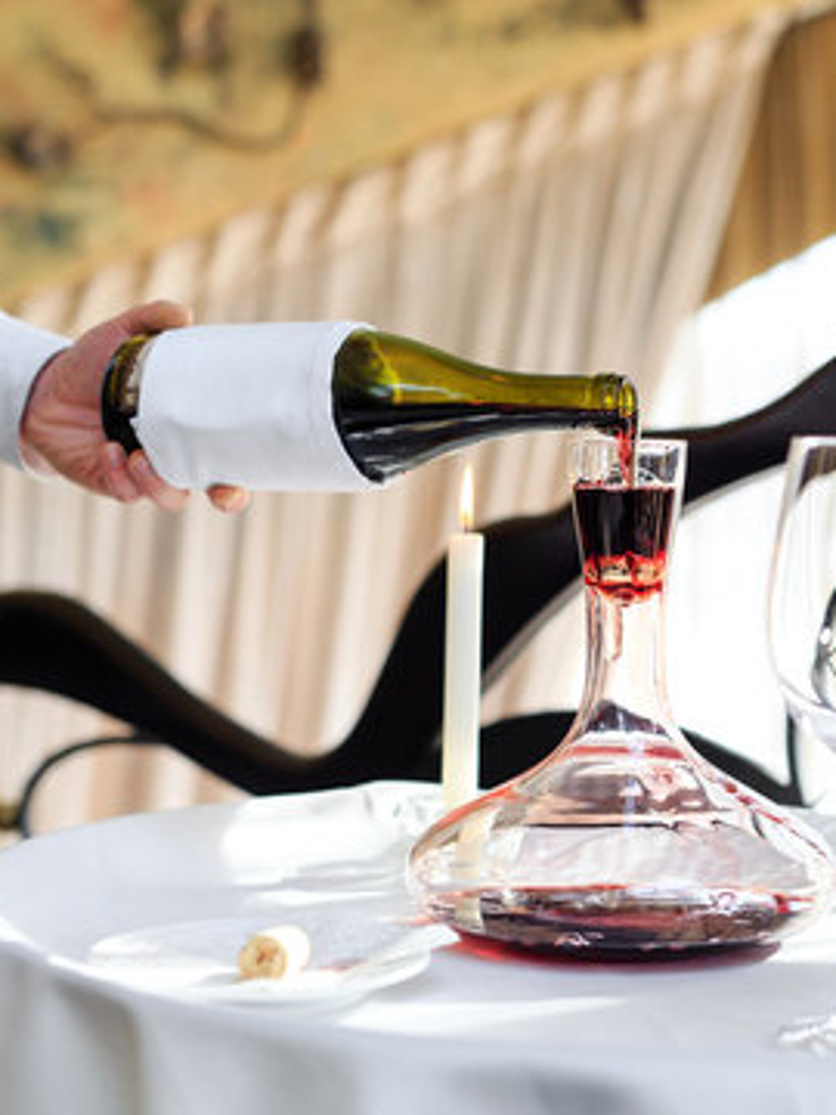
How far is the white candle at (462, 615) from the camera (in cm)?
100.8
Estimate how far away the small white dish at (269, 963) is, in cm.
83.0
